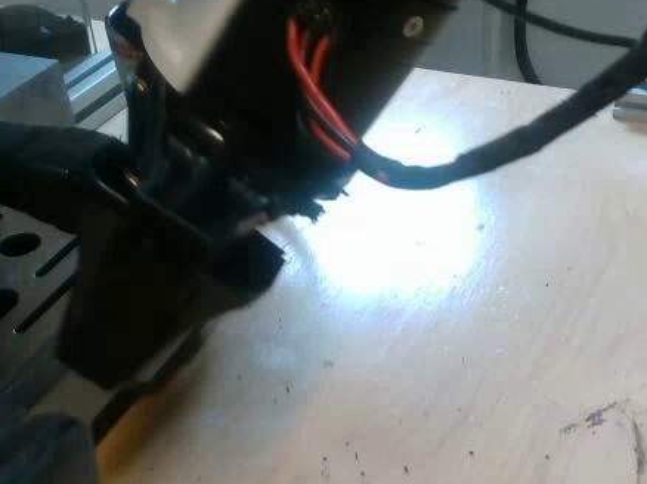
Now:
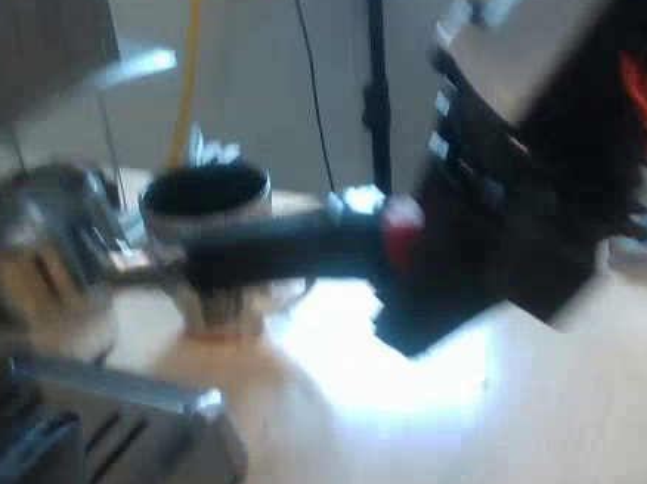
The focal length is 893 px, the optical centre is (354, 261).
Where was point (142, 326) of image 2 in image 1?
hidden
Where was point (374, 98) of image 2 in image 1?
out of view
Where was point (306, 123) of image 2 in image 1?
out of view
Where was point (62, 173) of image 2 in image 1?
[28, 15]
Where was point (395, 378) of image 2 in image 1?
[383, 222]
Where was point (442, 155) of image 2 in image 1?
moved
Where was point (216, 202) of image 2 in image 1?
hidden
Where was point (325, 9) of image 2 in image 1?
out of view
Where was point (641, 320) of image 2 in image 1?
[646, 168]
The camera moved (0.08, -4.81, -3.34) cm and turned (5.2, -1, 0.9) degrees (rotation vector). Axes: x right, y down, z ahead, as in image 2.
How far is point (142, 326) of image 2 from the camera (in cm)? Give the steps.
In image 1: hidden, so can't triangulate
Depth by eye ≈ 60.4 cm
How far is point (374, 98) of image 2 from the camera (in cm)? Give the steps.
In image 1: out of view, so can't triangulate
Depth by eye ≈ 116.1 cm
